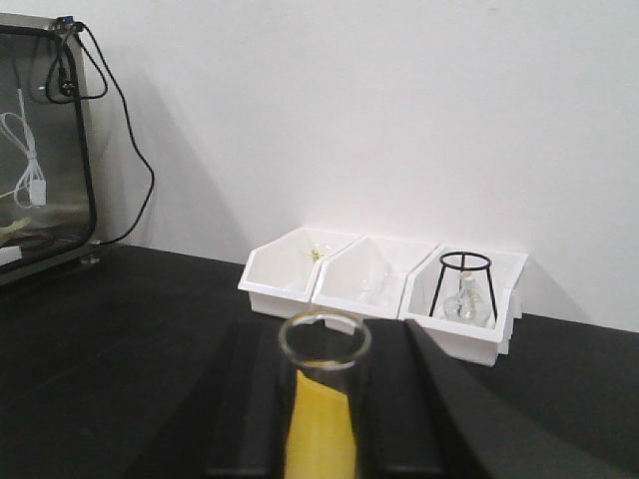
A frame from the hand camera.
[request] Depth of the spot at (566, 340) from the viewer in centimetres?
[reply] 81.2 centimetres.
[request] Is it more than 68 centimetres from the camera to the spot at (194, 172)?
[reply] Yes.
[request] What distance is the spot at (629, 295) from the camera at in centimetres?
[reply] 82.7 centimetres.
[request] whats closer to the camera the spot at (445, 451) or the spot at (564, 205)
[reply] The spot at (445, 451).
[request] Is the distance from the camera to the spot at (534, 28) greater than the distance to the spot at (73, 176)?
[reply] No.
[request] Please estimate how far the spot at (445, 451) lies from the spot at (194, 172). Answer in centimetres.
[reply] 121.2 centimetres.
